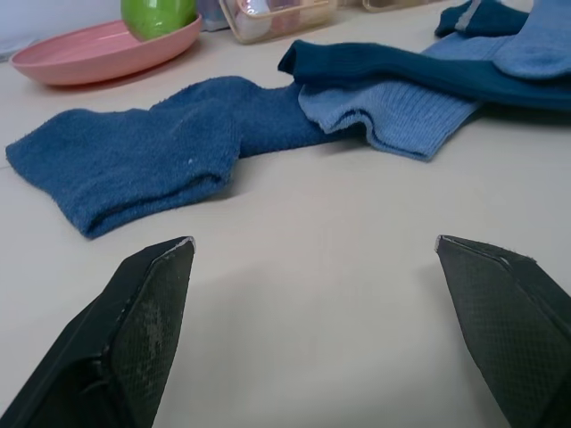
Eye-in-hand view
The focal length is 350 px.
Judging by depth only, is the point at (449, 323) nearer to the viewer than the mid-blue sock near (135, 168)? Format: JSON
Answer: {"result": true}
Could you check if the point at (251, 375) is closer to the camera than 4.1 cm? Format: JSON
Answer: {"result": false}
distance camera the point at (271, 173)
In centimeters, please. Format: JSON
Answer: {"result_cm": 17.6}
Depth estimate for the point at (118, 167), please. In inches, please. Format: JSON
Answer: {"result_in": 7.2}
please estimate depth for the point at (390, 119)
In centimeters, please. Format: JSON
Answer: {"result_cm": 17.9}
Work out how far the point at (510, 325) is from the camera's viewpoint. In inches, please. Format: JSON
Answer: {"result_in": 2.7}
